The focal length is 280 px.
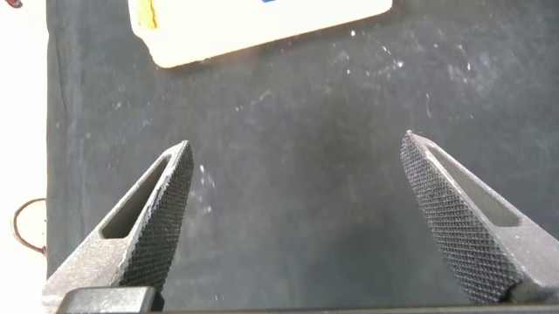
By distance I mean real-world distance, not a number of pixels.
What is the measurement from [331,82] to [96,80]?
36.7 cm

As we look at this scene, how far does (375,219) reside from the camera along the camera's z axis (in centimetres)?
34.3

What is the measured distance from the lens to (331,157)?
376 mm

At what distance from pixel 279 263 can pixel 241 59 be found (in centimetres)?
30.5

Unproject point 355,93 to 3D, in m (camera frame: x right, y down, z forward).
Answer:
(0.118, -0.090, 0.406)

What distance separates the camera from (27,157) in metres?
1.14

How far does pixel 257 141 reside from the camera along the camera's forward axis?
39.1 cm

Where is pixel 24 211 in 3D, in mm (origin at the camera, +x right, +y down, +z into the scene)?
(-613, 136, 685)

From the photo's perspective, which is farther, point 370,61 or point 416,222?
point 370,61

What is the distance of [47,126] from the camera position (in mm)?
420

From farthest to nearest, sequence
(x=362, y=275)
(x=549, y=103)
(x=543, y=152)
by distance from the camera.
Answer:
1. (x=549, y=103)
2. (x=543, y=152)
3. (x=362, y=275)

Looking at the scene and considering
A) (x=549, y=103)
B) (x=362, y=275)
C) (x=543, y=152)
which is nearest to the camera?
(x=362, y=275)

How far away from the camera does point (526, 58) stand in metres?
0.41

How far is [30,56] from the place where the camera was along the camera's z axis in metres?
1.37

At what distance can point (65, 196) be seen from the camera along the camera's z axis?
0.38 metres

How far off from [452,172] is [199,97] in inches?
14.92

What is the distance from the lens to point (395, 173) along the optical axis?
362 millimetres

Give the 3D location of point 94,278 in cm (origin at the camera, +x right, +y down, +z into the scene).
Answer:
(-4.4, 3.0, 6.9)

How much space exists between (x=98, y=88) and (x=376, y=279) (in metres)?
0.48

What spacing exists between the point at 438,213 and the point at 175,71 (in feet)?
1.41

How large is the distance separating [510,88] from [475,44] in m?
0.08

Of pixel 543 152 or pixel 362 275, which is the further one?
pixel 543 152

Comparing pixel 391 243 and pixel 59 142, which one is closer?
pixel 391 243
